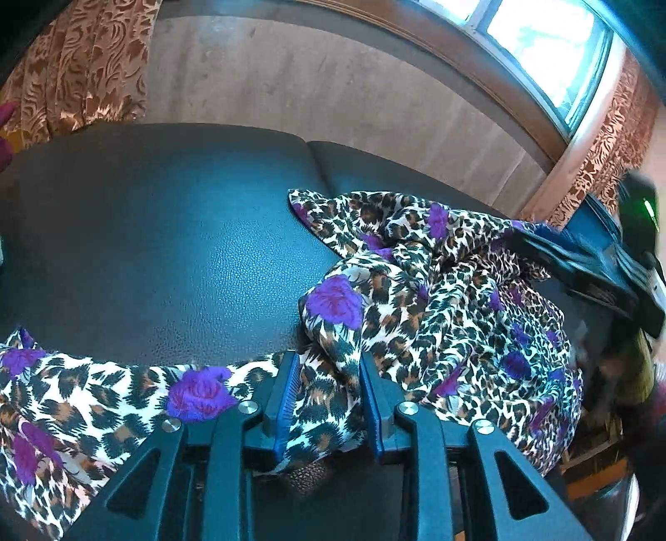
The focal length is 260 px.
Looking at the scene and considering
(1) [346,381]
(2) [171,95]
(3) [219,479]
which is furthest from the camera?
(2) [171,95]

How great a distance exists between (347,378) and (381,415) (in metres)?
0.04

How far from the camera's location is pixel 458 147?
0.68 metres

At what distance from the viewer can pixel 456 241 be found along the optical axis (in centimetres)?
21.7

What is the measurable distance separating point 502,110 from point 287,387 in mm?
952

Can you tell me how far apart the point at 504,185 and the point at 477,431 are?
3.470ft

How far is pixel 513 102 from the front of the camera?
1.591 feet

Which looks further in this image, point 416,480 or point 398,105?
point 398,105

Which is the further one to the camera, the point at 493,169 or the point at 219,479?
the point at 493,169

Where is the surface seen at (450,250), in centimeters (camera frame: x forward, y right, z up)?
(21.5, 11.0, 3.0)

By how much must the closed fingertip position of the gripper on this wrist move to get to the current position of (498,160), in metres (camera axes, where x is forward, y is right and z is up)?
(0.567, 0.605, 0.476)

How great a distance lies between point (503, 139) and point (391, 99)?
17.33 inches

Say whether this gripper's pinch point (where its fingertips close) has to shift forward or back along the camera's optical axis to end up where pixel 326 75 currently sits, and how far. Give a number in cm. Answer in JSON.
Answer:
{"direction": "forward", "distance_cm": 36.2}

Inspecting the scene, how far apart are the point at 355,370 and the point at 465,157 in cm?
87.5

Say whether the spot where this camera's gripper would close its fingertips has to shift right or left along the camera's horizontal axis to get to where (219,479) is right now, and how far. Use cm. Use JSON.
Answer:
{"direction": "left", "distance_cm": 2.6}

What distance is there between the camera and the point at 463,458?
0.06 m

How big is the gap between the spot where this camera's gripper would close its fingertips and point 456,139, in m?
0.82

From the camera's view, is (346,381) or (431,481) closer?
(431,481)

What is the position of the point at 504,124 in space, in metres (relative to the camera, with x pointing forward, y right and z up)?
(0.586, 0.587, 0.532)

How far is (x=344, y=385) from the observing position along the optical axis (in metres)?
0.11

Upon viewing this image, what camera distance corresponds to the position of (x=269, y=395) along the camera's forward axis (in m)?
0.08

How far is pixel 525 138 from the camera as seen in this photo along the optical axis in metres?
0.61

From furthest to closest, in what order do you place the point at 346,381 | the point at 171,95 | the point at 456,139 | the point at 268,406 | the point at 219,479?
1. the point at 456,139
2. the point at 171,95
3. the point at 346,381
4. the point at 268,406
5. the point at 219,479

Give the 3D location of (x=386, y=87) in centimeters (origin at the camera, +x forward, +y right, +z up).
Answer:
(52.7, 15.0, 52.0)

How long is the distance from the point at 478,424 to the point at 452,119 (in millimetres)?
826

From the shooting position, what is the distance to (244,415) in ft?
0.23

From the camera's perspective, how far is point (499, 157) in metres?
0.69
